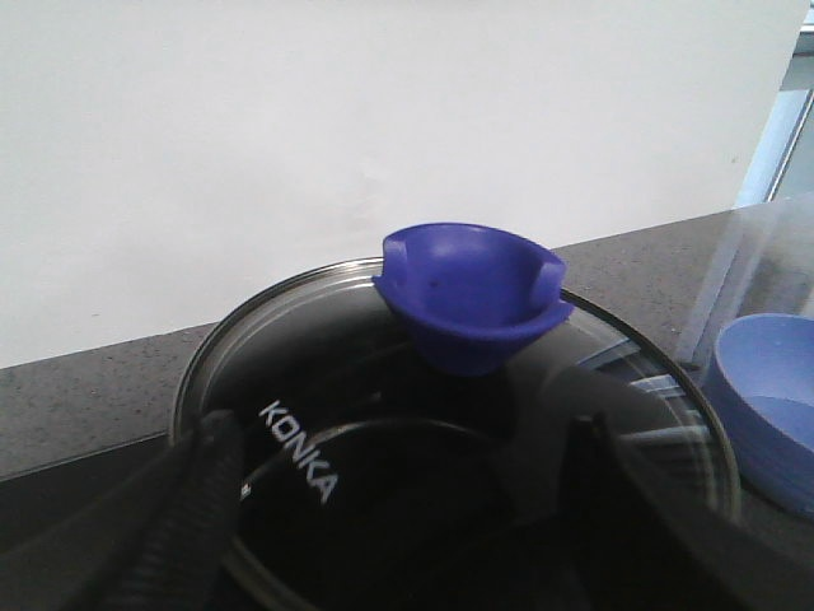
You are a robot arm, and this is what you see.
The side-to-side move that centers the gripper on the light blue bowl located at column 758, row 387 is 23 cm right.
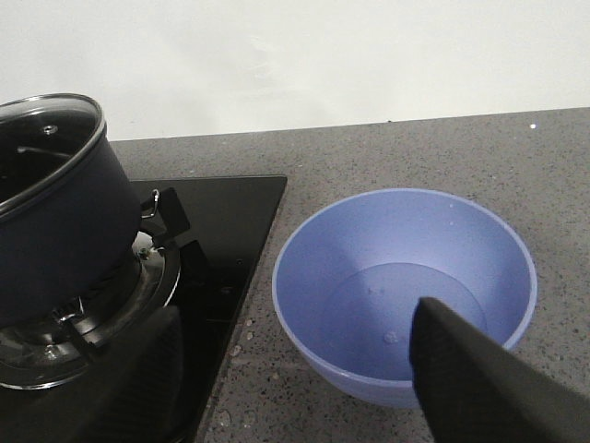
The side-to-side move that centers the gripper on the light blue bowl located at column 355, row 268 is 4 cm right.
